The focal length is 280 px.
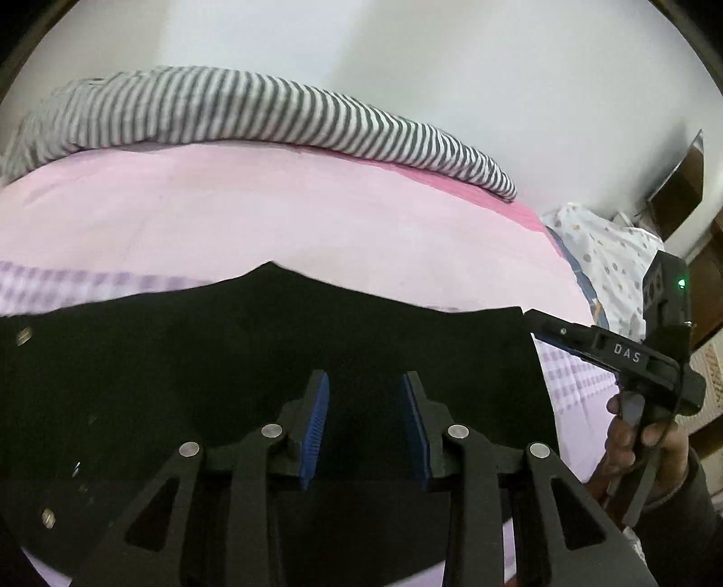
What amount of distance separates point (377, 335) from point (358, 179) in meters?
0.239

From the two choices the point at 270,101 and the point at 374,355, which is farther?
the point at 270,101

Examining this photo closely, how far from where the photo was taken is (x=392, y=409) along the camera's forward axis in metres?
0.179

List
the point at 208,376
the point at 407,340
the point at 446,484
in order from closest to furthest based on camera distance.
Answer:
the point at 446,484, the point at 208,376, the point at 407,340

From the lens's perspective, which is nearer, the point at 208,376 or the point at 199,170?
the point at 208,376

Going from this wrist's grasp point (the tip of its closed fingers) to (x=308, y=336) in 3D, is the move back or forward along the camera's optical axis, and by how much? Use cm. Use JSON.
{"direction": "forward", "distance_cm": 5.6}

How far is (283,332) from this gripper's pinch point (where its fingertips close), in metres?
0.074

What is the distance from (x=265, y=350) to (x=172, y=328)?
0.066 meters

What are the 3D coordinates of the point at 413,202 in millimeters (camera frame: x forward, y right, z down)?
(366, 72, -141)

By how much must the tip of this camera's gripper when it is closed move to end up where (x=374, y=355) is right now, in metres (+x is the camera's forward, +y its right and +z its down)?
(0.067, 0.009, 0.002)

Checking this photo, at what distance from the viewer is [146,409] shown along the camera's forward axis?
0.394 feet

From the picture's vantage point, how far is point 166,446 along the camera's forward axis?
0.115 m

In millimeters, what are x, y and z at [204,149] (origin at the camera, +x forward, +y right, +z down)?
(268, -197, -194)

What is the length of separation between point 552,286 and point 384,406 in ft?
1.395

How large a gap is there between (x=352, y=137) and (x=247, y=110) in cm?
15.1

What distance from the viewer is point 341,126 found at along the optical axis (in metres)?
0.321

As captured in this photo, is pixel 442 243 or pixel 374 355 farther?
pixel 442 243

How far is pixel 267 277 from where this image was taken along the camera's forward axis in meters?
0.187

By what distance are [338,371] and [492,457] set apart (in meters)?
0.131

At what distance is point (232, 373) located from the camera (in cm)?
15.4

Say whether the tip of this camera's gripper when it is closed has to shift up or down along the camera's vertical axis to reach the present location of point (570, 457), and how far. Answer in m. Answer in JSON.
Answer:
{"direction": "down", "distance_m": 0.151}

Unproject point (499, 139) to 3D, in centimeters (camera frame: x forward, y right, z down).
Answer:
(52.4, 33.2, -39.7)

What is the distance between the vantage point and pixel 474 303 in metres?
0.299

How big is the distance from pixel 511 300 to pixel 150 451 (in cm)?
40.2

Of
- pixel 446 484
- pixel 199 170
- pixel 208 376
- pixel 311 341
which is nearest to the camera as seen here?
pixel 446 484

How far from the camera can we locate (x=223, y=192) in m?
0.246

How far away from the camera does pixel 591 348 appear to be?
0.431 ft
